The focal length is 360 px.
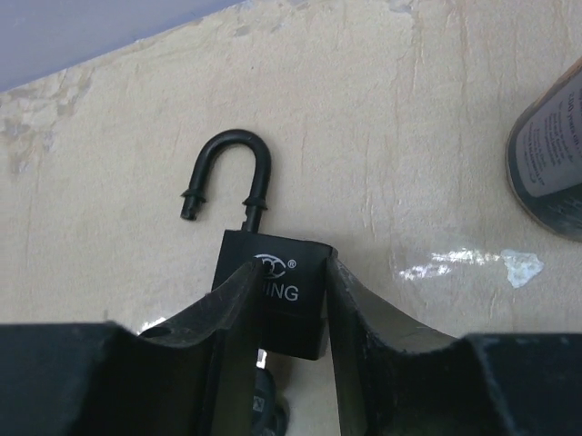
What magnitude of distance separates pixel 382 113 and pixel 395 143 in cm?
1.7

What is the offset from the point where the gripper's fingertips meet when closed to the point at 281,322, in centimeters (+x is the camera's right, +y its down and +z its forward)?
(-0.5, 2.3, -0.4)

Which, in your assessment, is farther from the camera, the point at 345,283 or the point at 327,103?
the point at 327,103

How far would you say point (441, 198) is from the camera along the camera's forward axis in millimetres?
169

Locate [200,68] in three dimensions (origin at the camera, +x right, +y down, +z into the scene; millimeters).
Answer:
(-55, -88, 201)

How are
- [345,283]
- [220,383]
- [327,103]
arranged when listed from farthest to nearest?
[327,103]
[345,283]
[220,383]

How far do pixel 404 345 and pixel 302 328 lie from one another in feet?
0.284

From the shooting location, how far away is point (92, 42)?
20.7 centimetres

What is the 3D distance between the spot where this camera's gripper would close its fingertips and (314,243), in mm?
12

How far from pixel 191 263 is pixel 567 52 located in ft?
0.694

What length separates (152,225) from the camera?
0.193 metres

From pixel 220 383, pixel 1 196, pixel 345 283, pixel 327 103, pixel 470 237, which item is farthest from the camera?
pixel 1 196

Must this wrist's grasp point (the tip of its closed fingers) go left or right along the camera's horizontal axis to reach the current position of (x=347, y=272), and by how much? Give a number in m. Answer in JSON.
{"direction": "right", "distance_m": 0.019}

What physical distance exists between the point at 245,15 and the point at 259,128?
0.068 m

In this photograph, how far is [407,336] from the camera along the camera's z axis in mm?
69

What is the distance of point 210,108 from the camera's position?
196 mm

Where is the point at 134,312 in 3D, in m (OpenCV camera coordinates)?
(-0.087, 0.047, 0.188)

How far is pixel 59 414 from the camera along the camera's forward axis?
0.030m

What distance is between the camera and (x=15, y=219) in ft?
0.685

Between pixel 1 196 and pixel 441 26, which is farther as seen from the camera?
pixel 1 196

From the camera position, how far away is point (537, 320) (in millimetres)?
156

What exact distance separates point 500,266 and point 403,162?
65mm

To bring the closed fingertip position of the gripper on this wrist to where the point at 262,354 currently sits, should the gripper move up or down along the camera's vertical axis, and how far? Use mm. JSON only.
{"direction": "down", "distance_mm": 41}

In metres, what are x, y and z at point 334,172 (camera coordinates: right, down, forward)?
(0.018, -0.026, 0.180)

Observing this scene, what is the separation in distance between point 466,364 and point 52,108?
10.16 inches

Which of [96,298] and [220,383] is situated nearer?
[220,383]

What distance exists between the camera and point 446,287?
164 millimetres
